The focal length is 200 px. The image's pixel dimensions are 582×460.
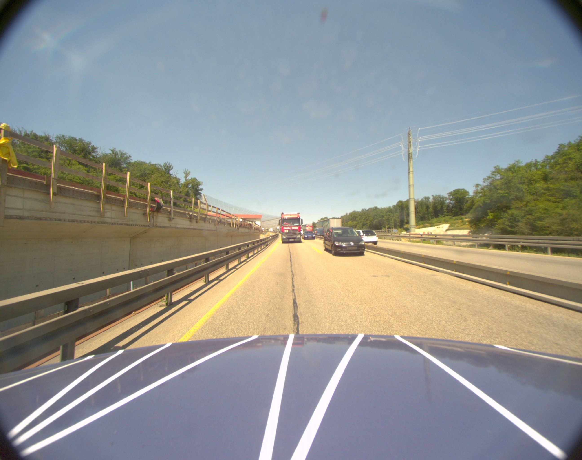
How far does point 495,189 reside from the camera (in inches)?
2184

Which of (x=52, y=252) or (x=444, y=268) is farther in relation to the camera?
(x=52, y=252)

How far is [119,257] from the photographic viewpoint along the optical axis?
390 inches

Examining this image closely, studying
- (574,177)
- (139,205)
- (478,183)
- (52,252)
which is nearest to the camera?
(52,252)

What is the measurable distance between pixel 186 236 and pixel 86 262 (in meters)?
7.63

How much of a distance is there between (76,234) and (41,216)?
1.58 meters

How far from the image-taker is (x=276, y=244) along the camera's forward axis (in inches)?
953

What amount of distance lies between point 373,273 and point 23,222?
1070 cm

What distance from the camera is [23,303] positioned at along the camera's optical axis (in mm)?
6364

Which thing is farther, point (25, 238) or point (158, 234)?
point (158, 234)

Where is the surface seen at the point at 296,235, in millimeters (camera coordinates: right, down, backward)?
(504, 438, -25622)

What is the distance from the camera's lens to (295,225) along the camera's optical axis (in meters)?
25.7

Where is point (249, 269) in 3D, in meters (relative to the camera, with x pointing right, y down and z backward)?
(-1.94, 1.69, -9.33)

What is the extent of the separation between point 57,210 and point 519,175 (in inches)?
3003

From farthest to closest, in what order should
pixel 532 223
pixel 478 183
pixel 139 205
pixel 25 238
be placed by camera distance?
pixel 478 183 → pixel 532 223 → pixel 139 205 → pixel 25 238

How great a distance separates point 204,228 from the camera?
1751 centimetres

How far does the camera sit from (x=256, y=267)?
9547mm

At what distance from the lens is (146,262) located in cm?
1186

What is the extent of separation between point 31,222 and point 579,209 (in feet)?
182

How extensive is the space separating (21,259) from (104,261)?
113 inches

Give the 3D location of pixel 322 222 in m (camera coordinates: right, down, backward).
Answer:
(7.90, -2.48, -52.22)

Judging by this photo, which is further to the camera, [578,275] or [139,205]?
[139,205]

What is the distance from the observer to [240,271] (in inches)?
339
